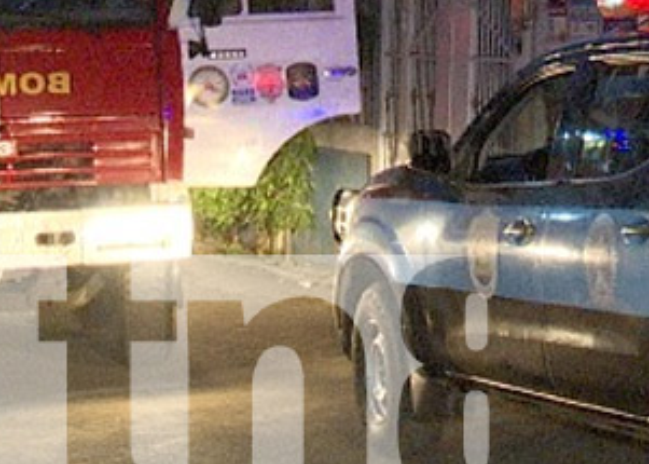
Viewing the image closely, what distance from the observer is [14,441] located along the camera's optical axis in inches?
351

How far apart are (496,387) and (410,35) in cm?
1008

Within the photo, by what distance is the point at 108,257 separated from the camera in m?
10.2

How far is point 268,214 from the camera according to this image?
53.4ft

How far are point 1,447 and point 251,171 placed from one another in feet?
18.8

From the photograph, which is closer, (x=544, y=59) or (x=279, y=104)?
(x=544, y=59)

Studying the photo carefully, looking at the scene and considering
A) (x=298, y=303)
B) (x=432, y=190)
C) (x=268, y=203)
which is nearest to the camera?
(x=432, y=190)

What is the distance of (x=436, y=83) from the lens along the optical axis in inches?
662

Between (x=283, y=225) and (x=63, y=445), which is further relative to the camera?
(x=283, y=225)

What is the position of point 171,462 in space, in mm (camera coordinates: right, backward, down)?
(-649, -8369, 981)

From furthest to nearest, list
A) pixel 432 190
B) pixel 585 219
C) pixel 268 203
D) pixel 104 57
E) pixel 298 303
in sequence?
1. pixel 268 203
2. pixel 298 303
3. pixel 104 57
4. pixel 432 190
5. pixel 585 219

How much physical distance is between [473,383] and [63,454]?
77.3 inches

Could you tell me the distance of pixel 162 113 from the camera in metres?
10.2

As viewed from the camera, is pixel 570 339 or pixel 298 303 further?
pixel 298 303

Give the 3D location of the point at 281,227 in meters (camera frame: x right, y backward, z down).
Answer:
(-0.36, -16.31, -0.04)

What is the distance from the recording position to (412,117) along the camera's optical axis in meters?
17.3

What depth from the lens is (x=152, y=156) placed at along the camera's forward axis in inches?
403

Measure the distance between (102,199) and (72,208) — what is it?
0.16 metres

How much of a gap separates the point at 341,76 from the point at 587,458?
6305mm

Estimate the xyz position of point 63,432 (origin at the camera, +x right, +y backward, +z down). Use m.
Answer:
(-1.20, -9.10, 0.92)

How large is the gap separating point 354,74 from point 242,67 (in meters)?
0.86

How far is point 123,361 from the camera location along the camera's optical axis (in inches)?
430

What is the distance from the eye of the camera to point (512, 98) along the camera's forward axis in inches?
299
